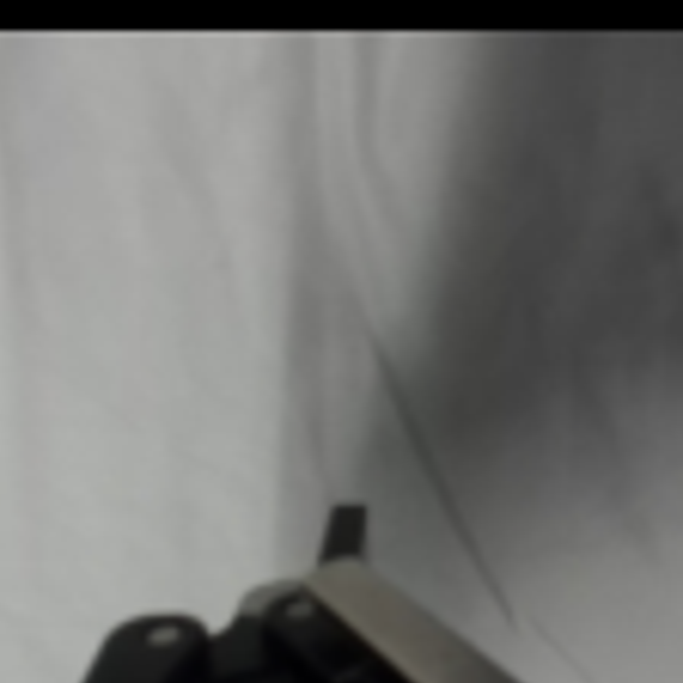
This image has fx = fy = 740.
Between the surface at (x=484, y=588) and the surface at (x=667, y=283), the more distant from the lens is the surface at (x=484, y=588).
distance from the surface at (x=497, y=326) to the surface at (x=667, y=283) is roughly 2 inches
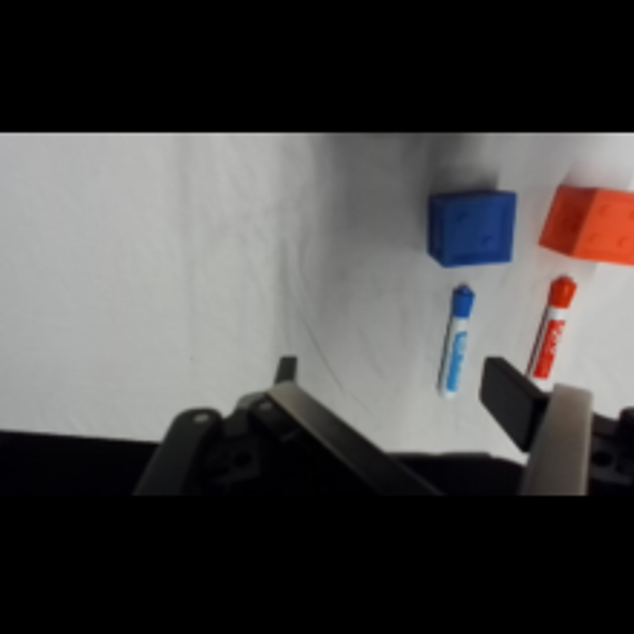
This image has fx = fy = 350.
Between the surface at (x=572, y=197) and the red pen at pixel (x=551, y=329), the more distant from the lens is the red pen at pixel (x=551, y=329).
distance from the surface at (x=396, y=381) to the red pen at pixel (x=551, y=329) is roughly 7 inches
